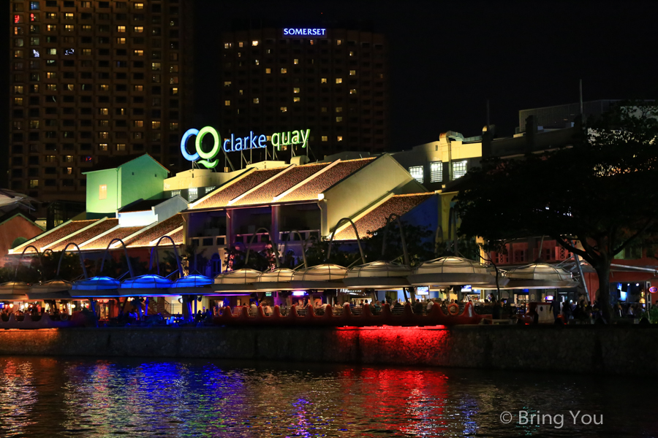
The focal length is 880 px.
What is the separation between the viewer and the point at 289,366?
171ft

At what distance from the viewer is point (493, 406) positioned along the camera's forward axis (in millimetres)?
34656

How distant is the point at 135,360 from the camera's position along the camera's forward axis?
58656 millimetres

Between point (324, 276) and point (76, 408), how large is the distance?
21.8 m

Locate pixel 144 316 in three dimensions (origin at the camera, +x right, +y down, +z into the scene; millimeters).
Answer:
(-14431, 7630, 68812)

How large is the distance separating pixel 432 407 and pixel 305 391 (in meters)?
7.68

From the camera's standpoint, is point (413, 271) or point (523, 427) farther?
point (413, 271)

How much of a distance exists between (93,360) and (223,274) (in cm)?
1062

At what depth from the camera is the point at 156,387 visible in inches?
1698

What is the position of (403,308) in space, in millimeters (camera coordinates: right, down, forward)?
(4294, 5183, 50938)

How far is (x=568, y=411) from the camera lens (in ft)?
110

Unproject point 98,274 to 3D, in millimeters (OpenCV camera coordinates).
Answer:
(-20472, 4899, 78125)

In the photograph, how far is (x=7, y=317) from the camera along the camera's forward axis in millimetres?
70500

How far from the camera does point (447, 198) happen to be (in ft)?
251

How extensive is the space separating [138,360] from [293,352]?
11687 mm

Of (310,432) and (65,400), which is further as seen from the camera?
(65,400)

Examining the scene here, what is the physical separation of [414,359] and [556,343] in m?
8.75

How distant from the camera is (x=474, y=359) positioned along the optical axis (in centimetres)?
4684

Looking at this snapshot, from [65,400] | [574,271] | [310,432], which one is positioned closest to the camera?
[310,432]

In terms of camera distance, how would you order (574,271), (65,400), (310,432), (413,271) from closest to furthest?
(310,432), (65,400), (413,271), (574,271)

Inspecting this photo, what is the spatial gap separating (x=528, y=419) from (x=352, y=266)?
28051mm

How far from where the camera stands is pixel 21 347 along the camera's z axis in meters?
66.9

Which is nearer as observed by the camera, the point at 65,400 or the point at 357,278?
the point at 65,400
